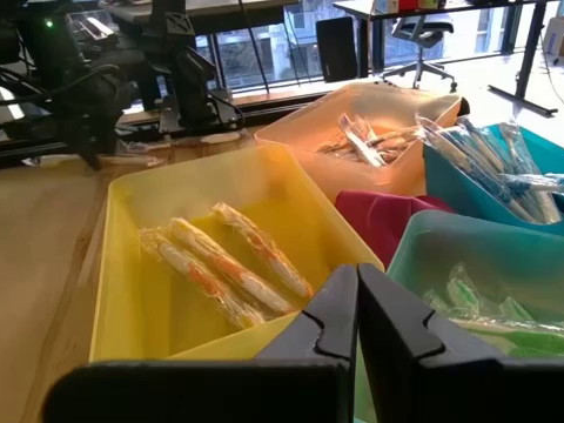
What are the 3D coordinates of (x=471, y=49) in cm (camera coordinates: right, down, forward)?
(186.6, -159.4, 355.0)

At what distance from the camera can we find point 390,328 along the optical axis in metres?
0.069

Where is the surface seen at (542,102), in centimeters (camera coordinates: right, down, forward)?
(200.2, -84.0, 271.2)

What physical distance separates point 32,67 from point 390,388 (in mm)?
590

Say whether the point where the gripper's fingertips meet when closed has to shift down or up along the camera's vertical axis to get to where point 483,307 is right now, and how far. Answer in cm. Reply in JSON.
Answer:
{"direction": "down", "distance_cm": 5.6}

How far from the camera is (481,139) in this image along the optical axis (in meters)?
0.384

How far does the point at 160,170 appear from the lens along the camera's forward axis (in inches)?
16.53

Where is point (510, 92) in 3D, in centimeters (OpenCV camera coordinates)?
(191.3, -100.2, 298.5)

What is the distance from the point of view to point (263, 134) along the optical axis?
49.0cm

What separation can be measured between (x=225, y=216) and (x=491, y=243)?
0.272 metres

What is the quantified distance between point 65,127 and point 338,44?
304.0cm

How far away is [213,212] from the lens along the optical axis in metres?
0.448

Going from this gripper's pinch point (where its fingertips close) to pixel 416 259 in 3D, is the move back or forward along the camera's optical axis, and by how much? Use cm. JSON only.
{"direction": "forward", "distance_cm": 19.5}

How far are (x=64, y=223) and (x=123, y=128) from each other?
0.240 metres

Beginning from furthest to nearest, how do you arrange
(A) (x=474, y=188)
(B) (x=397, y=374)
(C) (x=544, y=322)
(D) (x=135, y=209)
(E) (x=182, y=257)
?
(D) (x=135, y=209) → (E) (x=182, y=257) → (A) (x=474, y=188) → (C) (x=544, y=322) → (B) (x=397, y=374)

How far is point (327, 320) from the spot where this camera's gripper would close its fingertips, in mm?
40

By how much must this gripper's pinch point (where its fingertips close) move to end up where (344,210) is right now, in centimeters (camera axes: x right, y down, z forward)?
(3.7, -1.9, 25.3)

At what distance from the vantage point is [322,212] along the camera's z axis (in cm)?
35.1

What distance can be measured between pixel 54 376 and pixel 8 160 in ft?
1.538

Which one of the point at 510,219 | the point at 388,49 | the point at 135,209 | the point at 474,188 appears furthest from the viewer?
the point at 388,49

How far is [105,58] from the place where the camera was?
954 mm

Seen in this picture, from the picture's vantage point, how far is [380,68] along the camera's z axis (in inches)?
135.16

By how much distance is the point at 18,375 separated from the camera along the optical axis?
304mm

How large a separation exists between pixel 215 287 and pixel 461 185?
0.246 m

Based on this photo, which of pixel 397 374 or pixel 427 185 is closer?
pixel 397 374

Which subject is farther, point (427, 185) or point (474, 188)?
point (427, 185)

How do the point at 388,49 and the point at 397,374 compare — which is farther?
the point at 388,49
